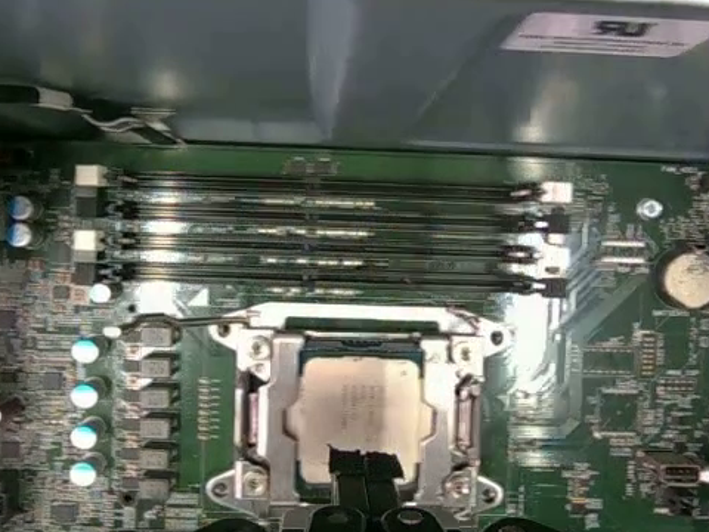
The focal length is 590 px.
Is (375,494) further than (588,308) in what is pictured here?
No

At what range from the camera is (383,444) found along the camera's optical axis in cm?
20.0

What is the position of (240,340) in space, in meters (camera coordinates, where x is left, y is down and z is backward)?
(0.039, 0.025, -0.199)

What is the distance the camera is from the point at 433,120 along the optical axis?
6.40 inches

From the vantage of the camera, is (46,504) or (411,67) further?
(46,504)

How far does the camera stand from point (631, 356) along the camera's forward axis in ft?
0.700

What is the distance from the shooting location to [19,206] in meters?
0.187

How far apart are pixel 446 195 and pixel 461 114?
5.2cm

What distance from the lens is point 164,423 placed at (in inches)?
7.70

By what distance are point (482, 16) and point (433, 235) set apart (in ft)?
0.395

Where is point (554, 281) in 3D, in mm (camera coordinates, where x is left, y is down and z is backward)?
(-66, 5, -197)

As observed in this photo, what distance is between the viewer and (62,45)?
0.363ft

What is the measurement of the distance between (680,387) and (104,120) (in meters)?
0.216

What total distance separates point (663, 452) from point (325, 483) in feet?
0.399

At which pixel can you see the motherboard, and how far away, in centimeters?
[625, 380], 21.4 centimeters

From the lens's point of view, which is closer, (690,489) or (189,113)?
(189,113)

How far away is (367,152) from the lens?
0.662 ft

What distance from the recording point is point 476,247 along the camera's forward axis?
20.5 cm
